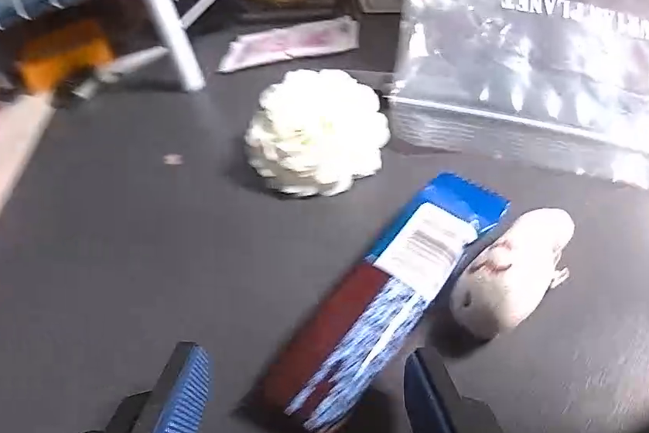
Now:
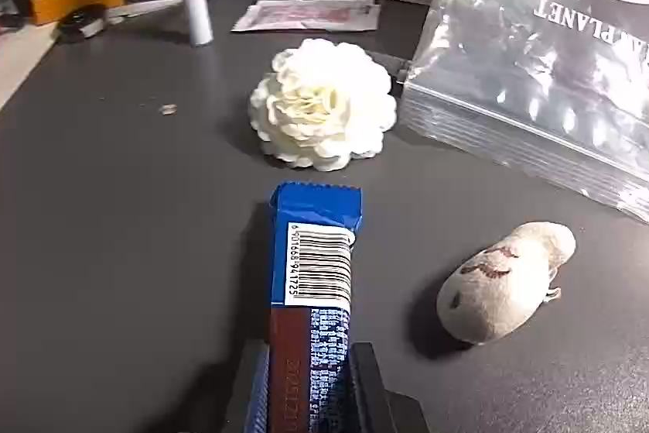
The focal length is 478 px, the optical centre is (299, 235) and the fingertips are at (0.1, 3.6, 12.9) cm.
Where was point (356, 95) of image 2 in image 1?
[346, 118]
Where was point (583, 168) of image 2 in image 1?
[575, 147]
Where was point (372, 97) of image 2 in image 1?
[362, 117]
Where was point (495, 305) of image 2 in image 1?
[504, 298]
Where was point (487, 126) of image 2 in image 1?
[476, 125]
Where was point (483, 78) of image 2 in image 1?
[464, 79]
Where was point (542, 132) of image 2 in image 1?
[530, 121]
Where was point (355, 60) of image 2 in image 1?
[339, 84]
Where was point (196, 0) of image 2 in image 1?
[181, 47]
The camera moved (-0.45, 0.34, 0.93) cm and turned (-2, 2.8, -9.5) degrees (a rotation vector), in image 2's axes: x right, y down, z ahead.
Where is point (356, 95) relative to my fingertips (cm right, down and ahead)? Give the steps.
Match in image 1: (346, 118)
Lens distortion: too large to triangulate
Depth by eye ≈ 16.9 cm
Right of the camera ≈ 2.1 cm
Down from the camera ≈ -5.1 cm
From the fingertips = (right, down, depth) - fingertips = (2.1, -5.1, 16.9) - (0.1, 3.6, 12.9) = (2.0, -8.7, 4.0) cm
Is that point where the fingertips would close? no
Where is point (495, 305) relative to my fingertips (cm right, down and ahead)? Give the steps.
Match in image 1: (504, 298)
Lens distortion: significant, but it mostly cancels in the depth
Without the rotation = (504, 298) rotated by (2, -2.8, 9.5) degrees = (465, 310)
Shift in x = 465 - 495 = -30 px
Pixels from centre = 465 - 299 = 166 px
Depth = (focal length * move right - pixels from centre * move ahead) / shift = (478 * (-0.45) - 166 * 0.93) / (-30) = (-215.1 - 154.38) / (-30) = -369.48 / (-30) = 12.3 cm
Right of the camera ≈ 5.4 cm
Down from the camera ≈ 1.9 cm
From the fingertips = (right, down, depth) - fingertips = (5.4, 1.9, 12.3) - (0.1, 3.6, 12.9) = (5.3, -1.7, -0.6) cm
Is that point where the fingertips would close? no
